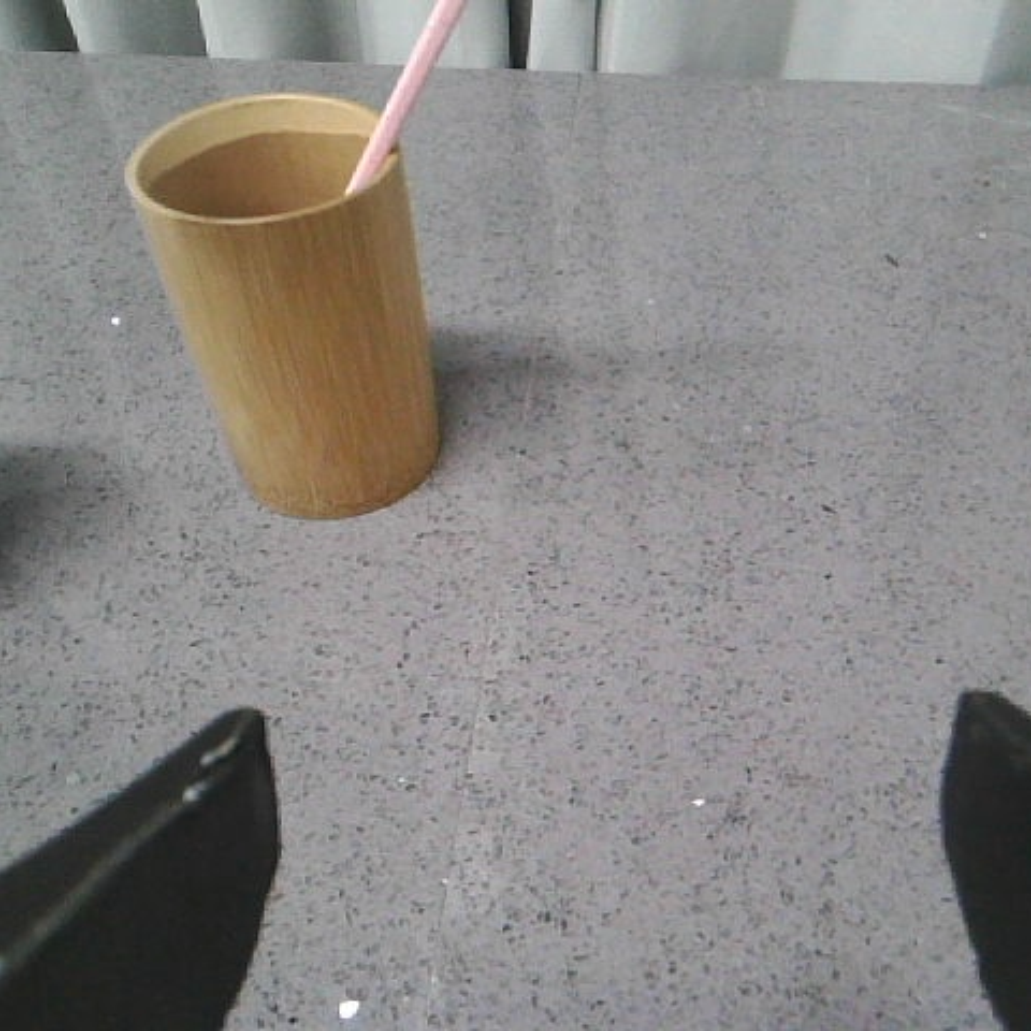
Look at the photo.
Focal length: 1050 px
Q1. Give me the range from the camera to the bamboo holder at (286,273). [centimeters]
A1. Looks like 31.3 cm.

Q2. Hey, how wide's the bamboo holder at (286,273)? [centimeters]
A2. Just about 7.8 cm.

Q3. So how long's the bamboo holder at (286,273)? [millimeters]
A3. I'd put the bamboo holder at (286,273) at 146 mm.

